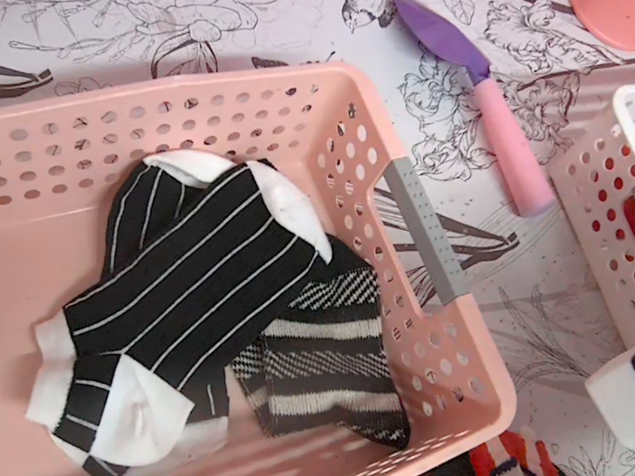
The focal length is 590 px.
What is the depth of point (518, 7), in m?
0.530
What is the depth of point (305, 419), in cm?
32.3
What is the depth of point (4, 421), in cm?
30.4
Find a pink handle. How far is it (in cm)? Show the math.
Position in the image: (524, 175)
Edges: (484, 80), (540, 213)
Apparent size = √((540 − 484)² + (213 − 80)²) = 144 px
True size ≈ 10.4 cm
Depth = focal length × true size ÷ apparent size = 590 × 10.4 ÷ 144 = 42.6 cm
